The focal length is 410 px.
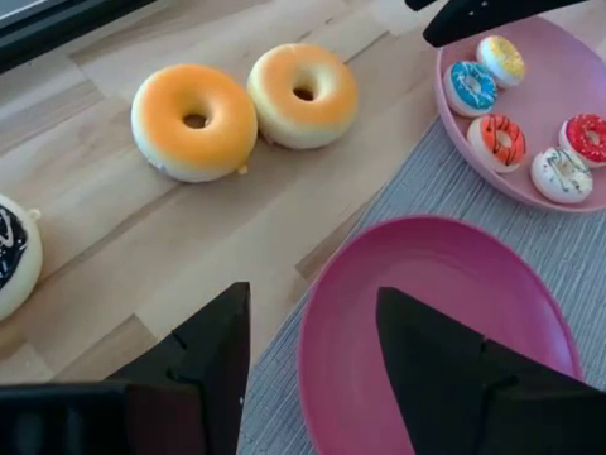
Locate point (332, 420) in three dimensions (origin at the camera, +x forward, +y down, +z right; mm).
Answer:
(237, 112, 17)

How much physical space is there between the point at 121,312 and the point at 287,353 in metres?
0.10

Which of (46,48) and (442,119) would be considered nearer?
(46,48)

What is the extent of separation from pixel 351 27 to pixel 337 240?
0.655ft

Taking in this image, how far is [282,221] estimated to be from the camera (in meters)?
0.28

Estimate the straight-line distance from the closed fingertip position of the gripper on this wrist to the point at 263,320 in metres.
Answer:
0.16

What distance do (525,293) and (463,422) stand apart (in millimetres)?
265

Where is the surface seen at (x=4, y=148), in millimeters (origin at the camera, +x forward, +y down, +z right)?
(250, -51, -191)

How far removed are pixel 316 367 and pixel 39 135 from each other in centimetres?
23.1

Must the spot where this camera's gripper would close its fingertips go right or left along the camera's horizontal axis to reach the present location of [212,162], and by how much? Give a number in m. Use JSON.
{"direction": "left", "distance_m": 0.062}

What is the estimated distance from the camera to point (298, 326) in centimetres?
26.4

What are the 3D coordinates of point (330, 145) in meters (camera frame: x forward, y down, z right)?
(0.316, -0.063, 0.020)

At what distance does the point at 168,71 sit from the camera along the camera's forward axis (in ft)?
0.88

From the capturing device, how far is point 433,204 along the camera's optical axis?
32.4 cm

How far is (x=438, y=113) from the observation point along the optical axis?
1.168 feet

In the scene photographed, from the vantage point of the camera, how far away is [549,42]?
392 millimetres

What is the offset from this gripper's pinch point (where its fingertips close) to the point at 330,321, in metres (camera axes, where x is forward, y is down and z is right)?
(0.147, 0.039, 0.012)

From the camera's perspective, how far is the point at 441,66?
1.116 ft

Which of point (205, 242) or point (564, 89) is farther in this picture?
point (564, 89)

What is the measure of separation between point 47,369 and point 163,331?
0.213ft

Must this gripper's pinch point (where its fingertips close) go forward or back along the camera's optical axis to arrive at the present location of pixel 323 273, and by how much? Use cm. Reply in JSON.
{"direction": "forward", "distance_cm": 14.2}

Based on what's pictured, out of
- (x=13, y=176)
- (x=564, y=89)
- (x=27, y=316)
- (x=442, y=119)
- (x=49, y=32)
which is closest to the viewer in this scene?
(x=27, y=316)

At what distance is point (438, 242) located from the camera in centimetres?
29.6

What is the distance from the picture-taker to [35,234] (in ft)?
0.72

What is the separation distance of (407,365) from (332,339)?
173 mm

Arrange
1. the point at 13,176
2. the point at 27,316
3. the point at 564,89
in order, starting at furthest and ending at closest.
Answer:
the point at 564,89
the point at 13,176
the point at 27,316

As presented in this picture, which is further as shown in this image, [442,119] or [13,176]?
[442,119]
